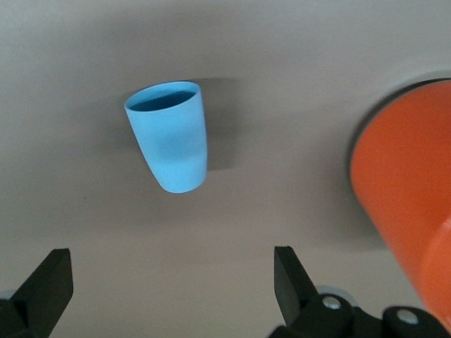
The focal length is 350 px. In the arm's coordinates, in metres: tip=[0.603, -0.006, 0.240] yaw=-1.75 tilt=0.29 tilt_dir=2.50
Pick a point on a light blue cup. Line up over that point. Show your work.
Light blue cup: pixel (165, 112)
Going straight down, the gripper lands at: (211, 104)
Gap right in the image ≈ -0.037 m
Gap up in the image ≈ 0.013 m, ignoring height (the point only appears below the landing spot because of the viewpoint)
Image right, in the arm's axes = (cos(yaw), sin(yaw)) = (cos(-1.75), sin(-1.75)) = (-0.178, -0.984)
Image up, in the arm's axes = (-sin(yaw), cos(yaw)) = (0.984, -0.178)
Move = gap right * image right + gap up * image up = -0.037 * (-0.178, -0.984) + 0.013 * (0.984, -0.178) = (0.019, 0.034) m
Target = tip + move = (0.603, -0.006) + (0.019, 0.034) = (0.622, 0.028) m
Length of the move = sqrt(0.019^2 + 0.034^2) = 0.039 m
Lined up before the move (within 0.02 m)? 0.039 >= 0.02, so no
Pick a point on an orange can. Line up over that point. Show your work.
Orange can: pixel (414, 159)
Going straight down, the gripper lands at: (211, 104)
Gap right in the image ≈ 0.174 m
Gap up in the image ≈ -0.014 m
Image right, in the arm's axes = (cos(yaw), sin(yaw)) = (cos(-1.75), sin(-1.75)) = (-0.178, -0.984)
Image up, in the arm's axes = (-sin(yaw), cos(yaw)) = (0.984, -0.178)
Move = gap right * image right + gap up * image up = 0.174 * (-0.178, -0.984) + (-0.014) * (0.984, -0.178) = (-0.045, -0.169) m
Target = tip + move = (0.603, -0.006) + (-0.045, -0.169) = (0.558, -0.175) m
Length of the move = sqrt((-0.045)^2 + (-0.169)^2) = 0.175 m
Lined up before the move (within 0.02 m)? 0.175 >= 0.02, so no
